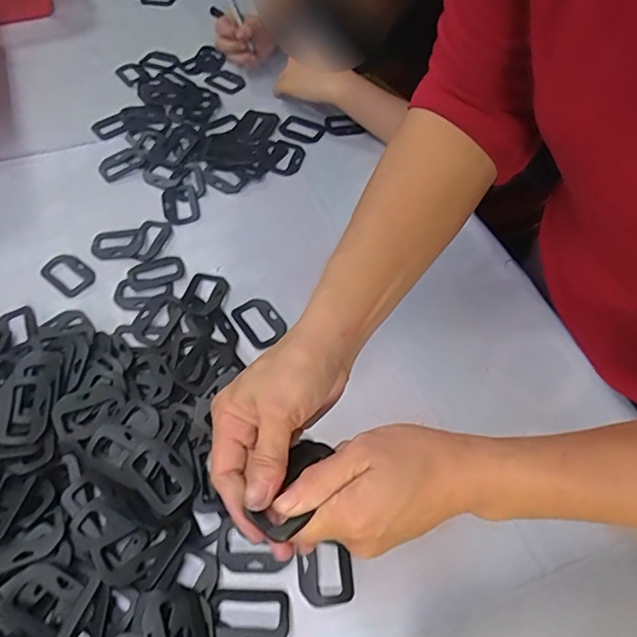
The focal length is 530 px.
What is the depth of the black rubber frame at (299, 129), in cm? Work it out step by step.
Edge pixels: (281, 123), (322, 137)
Real span ~ 6.1 cm
Span in the image = sqrt((322 - 281)**2 + (137 - 123)**2) = 43 px
Distance from the camera = focal length * real span / span in the image = 530 * 6.1 / 43 = 75.2 cm
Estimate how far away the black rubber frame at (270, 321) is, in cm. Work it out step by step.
Edge pixels: (246, 302), (275, 343)
Real span ~ 5.3 cm
Span in the image = sqrt((275 - 246)**2 + (343 - 302)**2) = 50 px
Distance from the camera = focal length * real span / span in the image = 530 * 5.3 / 50 = 56.2 cm
